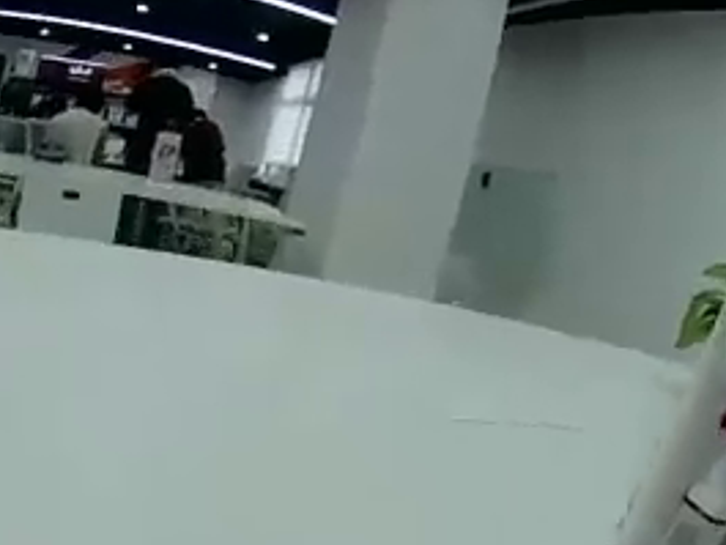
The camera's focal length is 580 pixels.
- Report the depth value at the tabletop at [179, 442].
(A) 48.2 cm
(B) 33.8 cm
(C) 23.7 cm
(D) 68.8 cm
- (B)
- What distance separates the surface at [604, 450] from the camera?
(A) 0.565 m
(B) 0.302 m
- (A)
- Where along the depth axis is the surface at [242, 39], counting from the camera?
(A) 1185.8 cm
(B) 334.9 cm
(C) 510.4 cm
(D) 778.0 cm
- (C)
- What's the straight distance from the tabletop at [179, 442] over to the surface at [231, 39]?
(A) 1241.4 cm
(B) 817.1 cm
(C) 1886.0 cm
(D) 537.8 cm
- (D)
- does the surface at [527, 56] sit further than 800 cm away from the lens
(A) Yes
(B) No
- (B)
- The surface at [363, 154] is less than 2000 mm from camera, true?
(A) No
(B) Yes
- (A)
